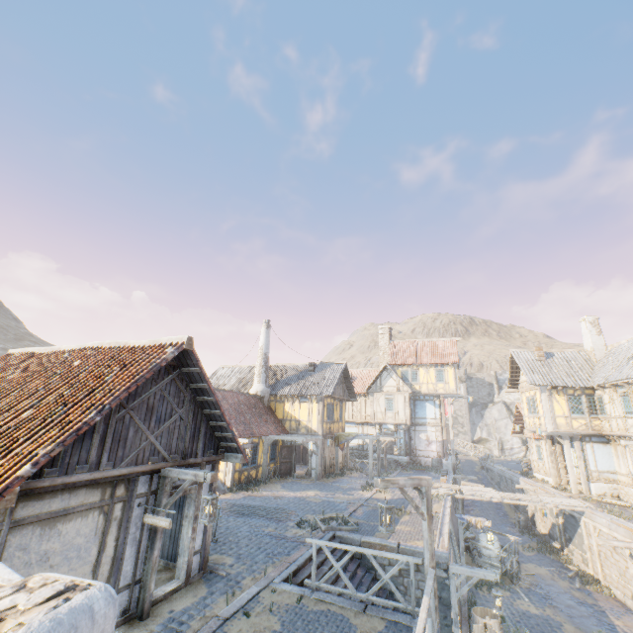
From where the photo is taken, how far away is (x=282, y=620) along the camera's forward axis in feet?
22.9

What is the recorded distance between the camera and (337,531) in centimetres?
1259

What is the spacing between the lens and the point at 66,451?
570 cm

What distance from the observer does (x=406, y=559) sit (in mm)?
7562

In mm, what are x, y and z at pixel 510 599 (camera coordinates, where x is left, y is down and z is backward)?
(-8870, 12933, -14445)

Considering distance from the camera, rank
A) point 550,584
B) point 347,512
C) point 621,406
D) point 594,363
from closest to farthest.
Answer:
point 347,512 < point 550,584 < point 621,406 < point 594,363

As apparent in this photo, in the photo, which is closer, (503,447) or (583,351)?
(583,351)

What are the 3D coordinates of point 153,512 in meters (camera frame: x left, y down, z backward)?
(3.85, 4.64, -7.48)

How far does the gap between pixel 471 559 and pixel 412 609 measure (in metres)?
15.1

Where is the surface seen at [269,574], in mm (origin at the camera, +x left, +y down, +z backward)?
(1315, 7212, -8859)

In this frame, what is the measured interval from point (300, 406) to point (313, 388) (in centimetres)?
178

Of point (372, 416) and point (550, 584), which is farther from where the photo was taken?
point (372, 416)

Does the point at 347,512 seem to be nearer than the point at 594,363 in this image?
Yes

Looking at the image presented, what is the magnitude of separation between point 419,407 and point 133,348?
2958cm

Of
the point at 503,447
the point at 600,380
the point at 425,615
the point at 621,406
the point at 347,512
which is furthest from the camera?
the point at 503,447

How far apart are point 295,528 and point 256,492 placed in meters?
6.49

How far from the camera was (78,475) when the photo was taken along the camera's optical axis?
5836 mm

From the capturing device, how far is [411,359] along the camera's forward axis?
33125 mm

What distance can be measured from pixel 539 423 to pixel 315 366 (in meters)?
17.1

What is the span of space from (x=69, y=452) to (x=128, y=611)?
3962 mm

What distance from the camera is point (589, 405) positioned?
21.3 metres

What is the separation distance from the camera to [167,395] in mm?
7832

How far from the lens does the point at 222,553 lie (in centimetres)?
1018
